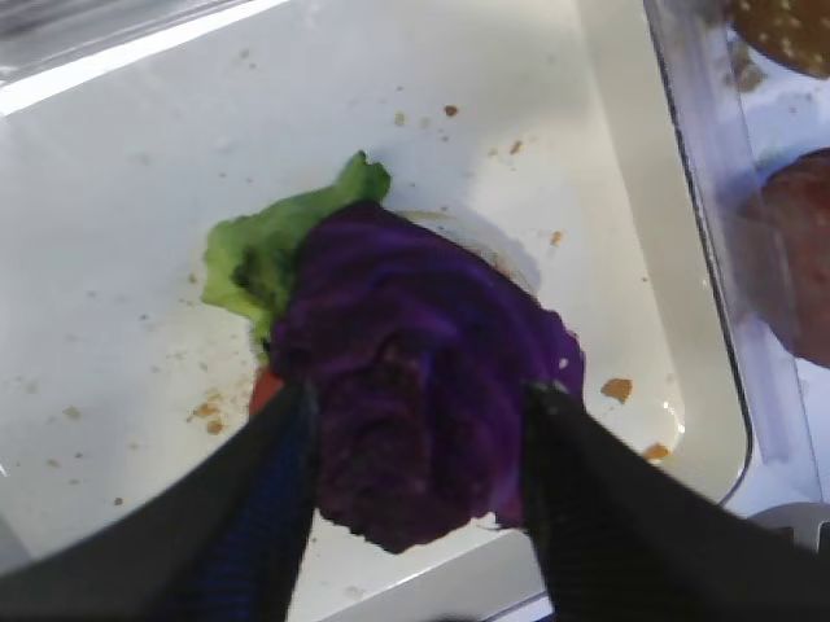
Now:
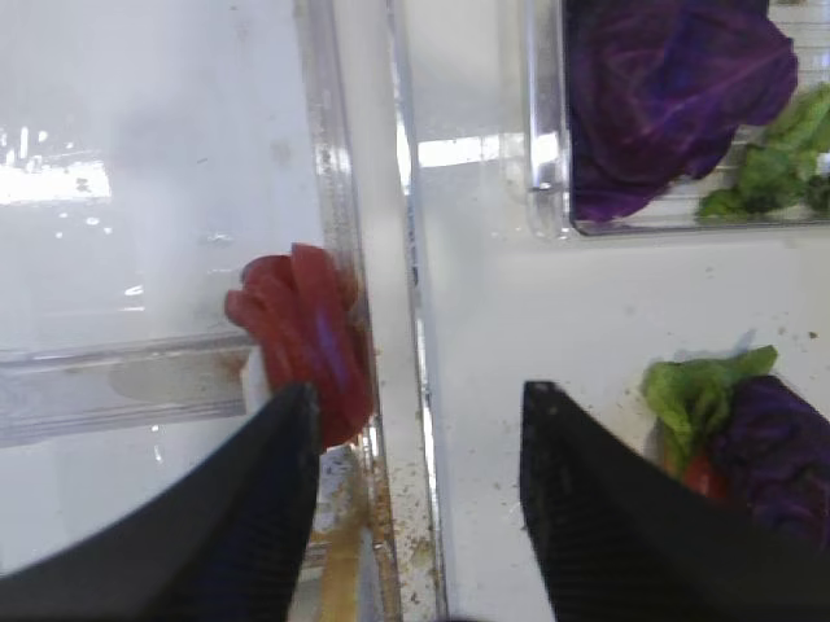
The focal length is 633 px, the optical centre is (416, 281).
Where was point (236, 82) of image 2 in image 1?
out of view
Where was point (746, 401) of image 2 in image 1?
[315, 255]
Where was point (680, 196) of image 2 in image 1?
out of view
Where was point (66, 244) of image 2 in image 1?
out of view
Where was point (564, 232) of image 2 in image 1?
out of view
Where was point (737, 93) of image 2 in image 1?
out of view
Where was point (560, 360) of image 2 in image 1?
[64, 266]
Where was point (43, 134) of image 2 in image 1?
out of view
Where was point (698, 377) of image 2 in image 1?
[258, 239]
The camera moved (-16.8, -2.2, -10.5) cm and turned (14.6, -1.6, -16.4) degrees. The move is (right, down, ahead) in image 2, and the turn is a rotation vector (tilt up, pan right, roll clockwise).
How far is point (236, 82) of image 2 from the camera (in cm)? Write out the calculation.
Same point in image 1: out of view, so can't triangulate
Depth by eye ≈ 27.4 cm
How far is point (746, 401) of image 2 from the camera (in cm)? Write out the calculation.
Same point in image 1: (315, 255)
Lens distortion: small
Without the rotation = (315, 255) rotated by (-14.6, 1.6, 16.4) degrees = (320, 390)
Shift in x = 320 - 746 = -426 px
Pixels from centre = 320 - 416 = -96 px
Depth = (focal length × move right - pixels from centre × move ahead) / shift = (633 × (-16.8) - (-96) × (-10.5)) / (-426) = (-10634.4 - 1008) / (-426) = -11642.4 / (-426) = 27.3 cm
